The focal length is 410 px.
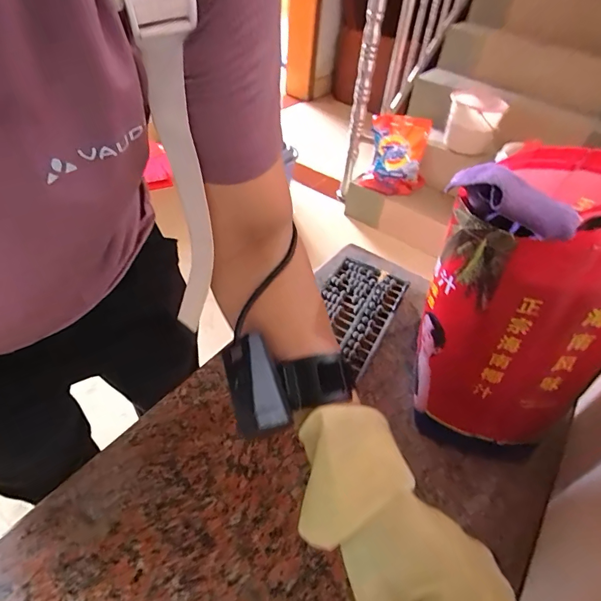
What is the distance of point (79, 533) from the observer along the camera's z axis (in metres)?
0.45

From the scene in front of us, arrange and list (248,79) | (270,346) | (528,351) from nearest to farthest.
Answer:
(248,79)
(270,346)
(528,351)

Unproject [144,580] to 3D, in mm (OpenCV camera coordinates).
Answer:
(-160, 288, 419)

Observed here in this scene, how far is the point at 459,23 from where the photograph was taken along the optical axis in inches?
80.67

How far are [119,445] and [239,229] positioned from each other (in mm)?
366

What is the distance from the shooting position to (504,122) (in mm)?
1758

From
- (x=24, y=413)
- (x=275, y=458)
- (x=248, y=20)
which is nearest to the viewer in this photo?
(x=248, y=20)

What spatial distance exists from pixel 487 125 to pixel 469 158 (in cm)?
16.8

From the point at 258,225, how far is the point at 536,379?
1.124ft

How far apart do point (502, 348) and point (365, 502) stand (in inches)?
9.84

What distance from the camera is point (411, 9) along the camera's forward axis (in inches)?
62.67

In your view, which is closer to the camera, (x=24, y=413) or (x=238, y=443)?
(x=238, y=443)

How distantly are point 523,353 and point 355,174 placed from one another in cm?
169.0

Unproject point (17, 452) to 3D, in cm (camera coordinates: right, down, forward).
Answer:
(-42.0, 22.4, 60.4)

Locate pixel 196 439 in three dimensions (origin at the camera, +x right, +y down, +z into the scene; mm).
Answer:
(-135, 180, 528)

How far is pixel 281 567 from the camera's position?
440 mm

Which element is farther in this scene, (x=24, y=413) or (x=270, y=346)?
(x=24, y=413)

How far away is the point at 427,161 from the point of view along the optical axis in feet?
6.18

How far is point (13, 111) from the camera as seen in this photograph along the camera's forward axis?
181mm

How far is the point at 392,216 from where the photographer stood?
74.26 inches

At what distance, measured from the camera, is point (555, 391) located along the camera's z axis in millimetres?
446

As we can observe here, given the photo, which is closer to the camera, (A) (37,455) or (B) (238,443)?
(B) (238,443)

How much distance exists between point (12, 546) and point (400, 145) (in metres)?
1.83
